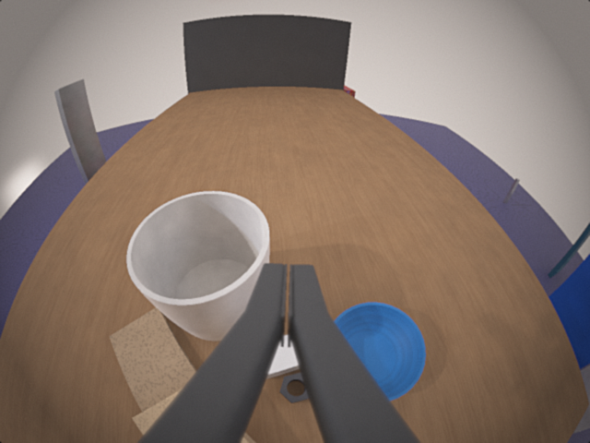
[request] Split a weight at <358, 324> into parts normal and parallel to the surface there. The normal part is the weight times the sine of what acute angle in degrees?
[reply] 45°
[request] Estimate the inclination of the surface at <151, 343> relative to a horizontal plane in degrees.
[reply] 0°
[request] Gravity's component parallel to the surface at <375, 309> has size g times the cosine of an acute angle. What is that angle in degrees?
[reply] 26°
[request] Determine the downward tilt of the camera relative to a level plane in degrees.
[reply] 42°
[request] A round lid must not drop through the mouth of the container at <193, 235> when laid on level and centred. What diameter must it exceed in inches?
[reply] 5 inches
